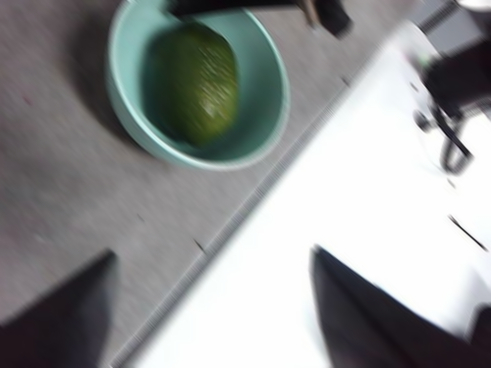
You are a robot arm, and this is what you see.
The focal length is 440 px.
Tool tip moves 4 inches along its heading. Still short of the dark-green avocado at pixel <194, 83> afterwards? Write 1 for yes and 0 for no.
1
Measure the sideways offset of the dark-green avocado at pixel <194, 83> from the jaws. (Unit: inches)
It comes to 0.5 inches left.
